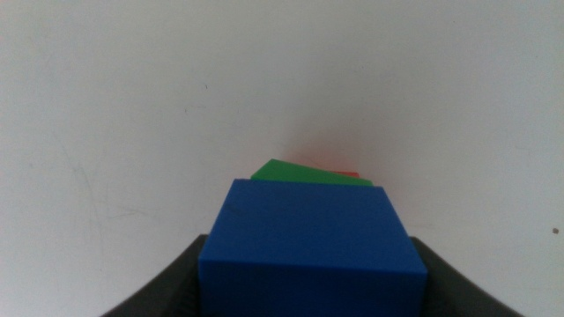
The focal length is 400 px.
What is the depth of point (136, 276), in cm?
25.3
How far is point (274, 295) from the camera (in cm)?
9.5
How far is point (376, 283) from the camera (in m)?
0.093
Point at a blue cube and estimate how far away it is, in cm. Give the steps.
Pixel: (308, 254)
Opposite edges: (203, 248), (414, 248)
Apparent size = 414 - 203 = 211 px
Real size ≈ 5.3 cm
Depth = focal length · real size / apparent size = 400 · 5.3 / 211 = 10.0 cm
